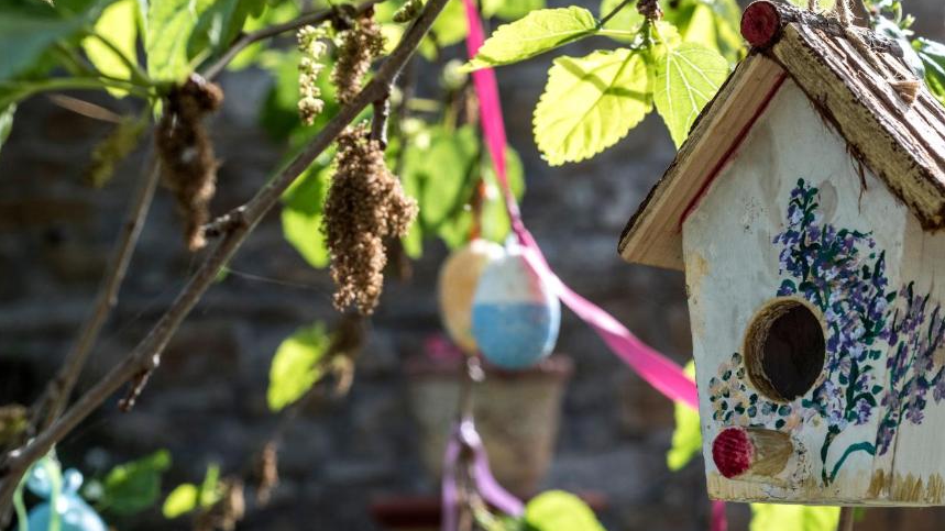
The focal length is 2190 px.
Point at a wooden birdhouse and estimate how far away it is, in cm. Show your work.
Position in the image: (836, 272)
Opposite edges: (802, 12), (859, 501)
Span in the image = sqrt((859 - 802)^2 + (501 - 12)^2) = 492 px
True span ≈ 16.7 cm
Distance = focal length * true span / span in the image = 2190 * 16.7 / 492 = 74.3 cm
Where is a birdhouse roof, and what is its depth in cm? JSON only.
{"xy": [861, 120], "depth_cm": 71.5}
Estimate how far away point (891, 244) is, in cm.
72.4
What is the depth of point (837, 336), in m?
0.736
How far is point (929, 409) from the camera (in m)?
0.739
